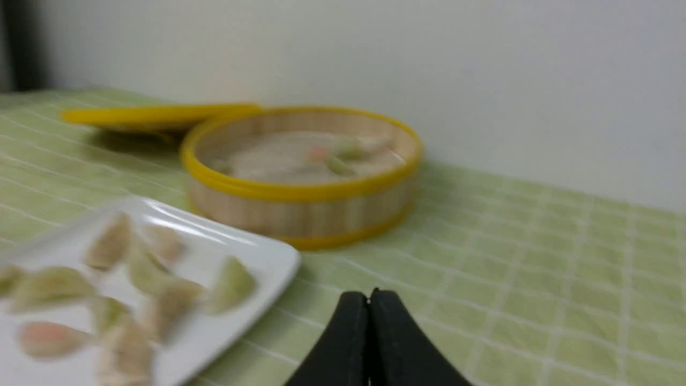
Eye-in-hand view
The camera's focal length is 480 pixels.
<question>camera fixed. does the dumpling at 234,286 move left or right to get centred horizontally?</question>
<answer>right</answer>
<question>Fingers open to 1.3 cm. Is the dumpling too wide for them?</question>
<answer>yes</answer>
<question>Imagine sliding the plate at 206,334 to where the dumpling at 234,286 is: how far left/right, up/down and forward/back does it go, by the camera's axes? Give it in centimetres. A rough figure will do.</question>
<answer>right 1 cm / up 3 cm / forward 3 cm</answer>
